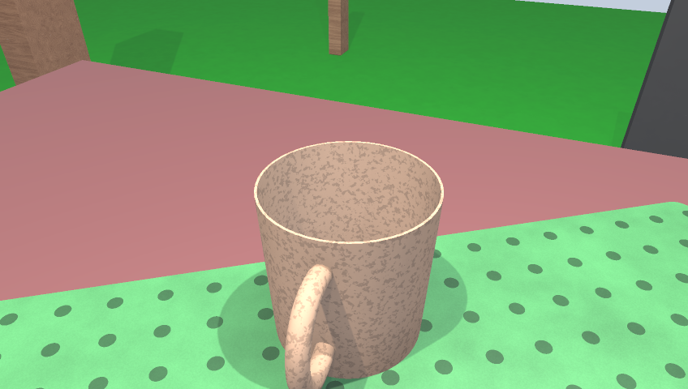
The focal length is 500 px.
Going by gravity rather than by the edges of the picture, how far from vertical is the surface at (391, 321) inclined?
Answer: 2 degrees
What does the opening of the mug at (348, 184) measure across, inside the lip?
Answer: 0.085m
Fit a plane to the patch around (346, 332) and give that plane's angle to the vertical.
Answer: 2 degrees
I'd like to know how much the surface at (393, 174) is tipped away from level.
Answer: 88 degrees
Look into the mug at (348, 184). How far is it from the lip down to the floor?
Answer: 0.084m
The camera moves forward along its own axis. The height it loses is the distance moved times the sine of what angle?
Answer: 33 degrees
